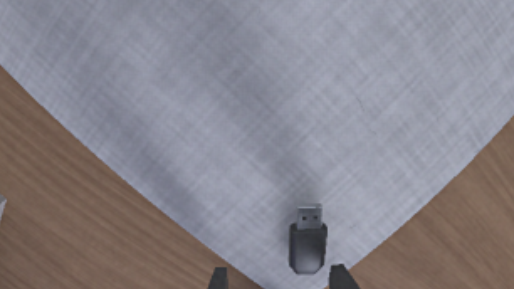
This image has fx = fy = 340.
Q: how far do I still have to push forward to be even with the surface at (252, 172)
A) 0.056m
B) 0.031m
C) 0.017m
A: C)
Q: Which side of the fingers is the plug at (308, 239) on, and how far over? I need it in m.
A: 0.013m to the right.
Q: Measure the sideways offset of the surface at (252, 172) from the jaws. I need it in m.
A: 0.014m to the left.
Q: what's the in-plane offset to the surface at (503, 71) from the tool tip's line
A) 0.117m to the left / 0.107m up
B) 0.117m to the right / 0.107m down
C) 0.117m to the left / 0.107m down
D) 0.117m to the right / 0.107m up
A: D)
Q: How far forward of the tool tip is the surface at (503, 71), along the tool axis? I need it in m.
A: 0.017m.
